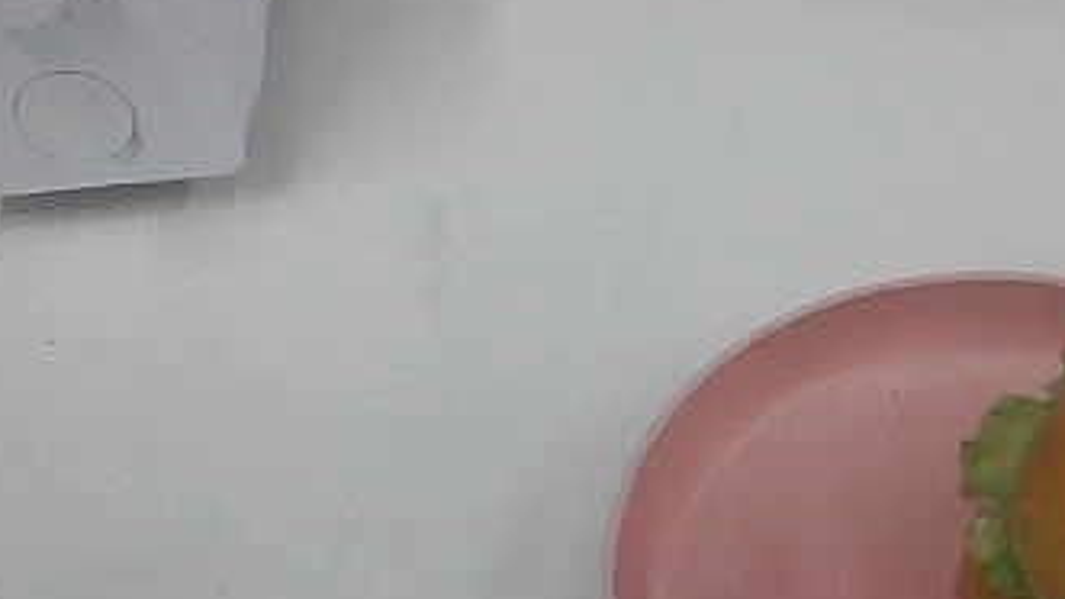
How wide must the gripper open to fit around the round button @ 75,117? -> approx. 3.4 cm
Give me the depth of the round button @ 75,117. -> approx. 49.5 cm
